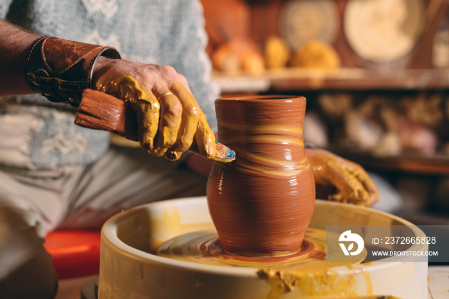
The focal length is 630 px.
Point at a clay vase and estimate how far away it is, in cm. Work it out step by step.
Pixel: (262, 176)
Endpoints: (260, 255), (262, 95)
Apparent size = √((262 − 260)² + (255 − 95)²) = 160 px
True size ≈ 16.8 cm
Distance = focal length × true size / apparent size = 630 × 16.8 / 160 = 66.2 cm
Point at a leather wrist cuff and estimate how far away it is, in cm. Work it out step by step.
Pixel: (63, 68)
Endpoints: (26, 77), (118, 53)
Apparent size = √((118 − 26)² + (77 − 53)²) = 95 px
True size ≈ 9.9 cm
Distance = focal length × true size / apparent size = 630 × 9.9 / 95 = 65.7 cm
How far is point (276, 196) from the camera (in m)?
0.66
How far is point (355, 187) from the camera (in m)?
0.81
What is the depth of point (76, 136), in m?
0.98
